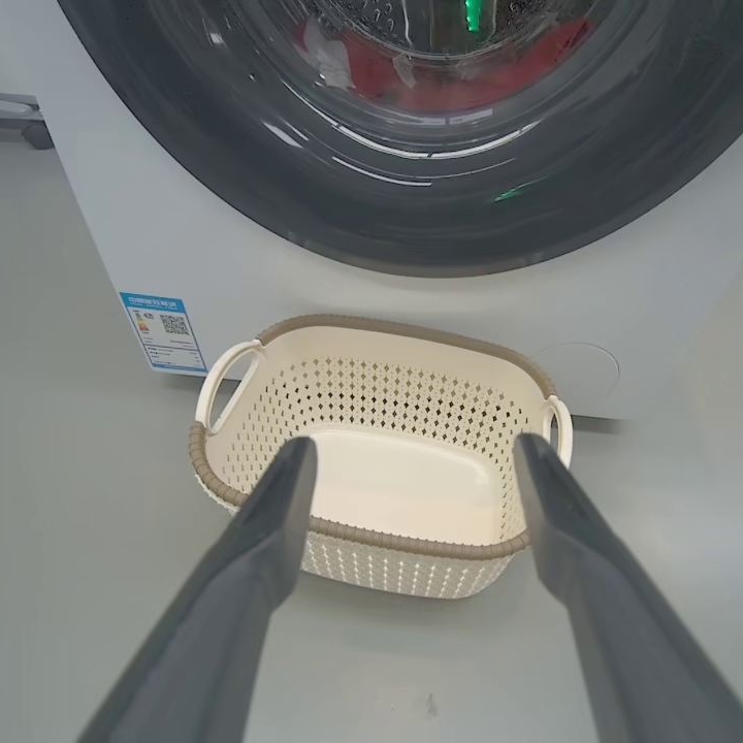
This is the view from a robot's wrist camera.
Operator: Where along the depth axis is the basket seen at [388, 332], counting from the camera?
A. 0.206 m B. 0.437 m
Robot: B.
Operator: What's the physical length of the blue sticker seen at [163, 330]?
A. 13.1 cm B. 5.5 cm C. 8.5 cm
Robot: C.
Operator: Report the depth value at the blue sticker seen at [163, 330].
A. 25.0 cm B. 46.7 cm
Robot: B.
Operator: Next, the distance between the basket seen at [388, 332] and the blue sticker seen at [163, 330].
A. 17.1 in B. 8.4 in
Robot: B.
